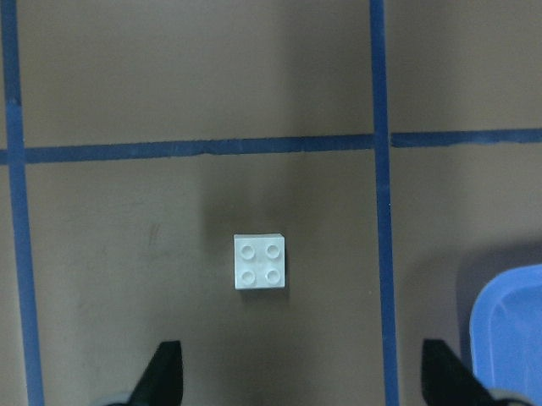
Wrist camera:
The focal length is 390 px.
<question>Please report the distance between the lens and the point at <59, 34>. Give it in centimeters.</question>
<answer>23.1 centimeters</answer>
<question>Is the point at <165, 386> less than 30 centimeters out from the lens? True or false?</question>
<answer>True</answer>
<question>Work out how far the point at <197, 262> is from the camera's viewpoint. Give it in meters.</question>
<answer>0.241 meters</answer>
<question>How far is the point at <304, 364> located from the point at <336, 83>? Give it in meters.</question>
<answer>0.179 meters</answer>
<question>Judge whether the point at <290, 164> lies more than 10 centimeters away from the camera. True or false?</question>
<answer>True</answer>
